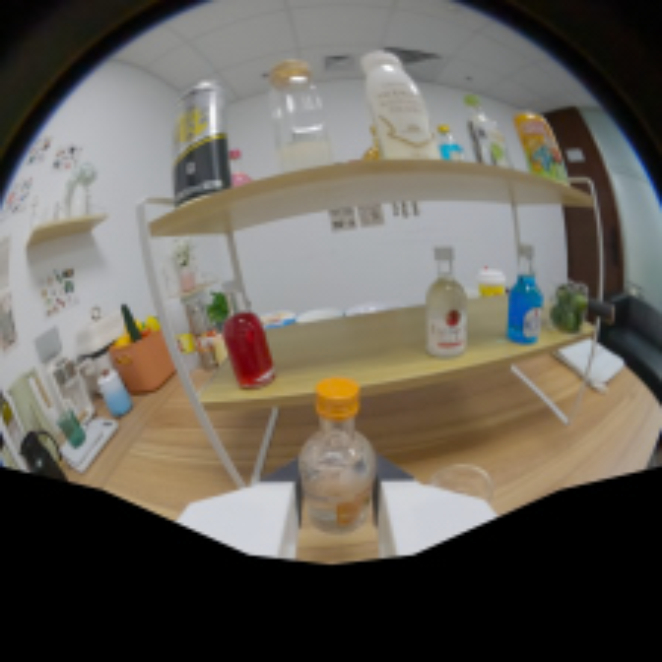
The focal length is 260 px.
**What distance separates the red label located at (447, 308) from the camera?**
Looks like 20.1 centimeters.

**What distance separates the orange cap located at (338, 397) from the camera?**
Looks like 8.6 centimeters.

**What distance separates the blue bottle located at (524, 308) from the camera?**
Looks like 19.6 centimeters.

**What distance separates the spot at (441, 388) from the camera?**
Looks like 43.1 centimeters.

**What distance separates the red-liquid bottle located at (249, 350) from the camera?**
Looks like 21.5 centimeters.

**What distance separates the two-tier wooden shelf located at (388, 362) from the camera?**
Looks like 23.5 centimeters.

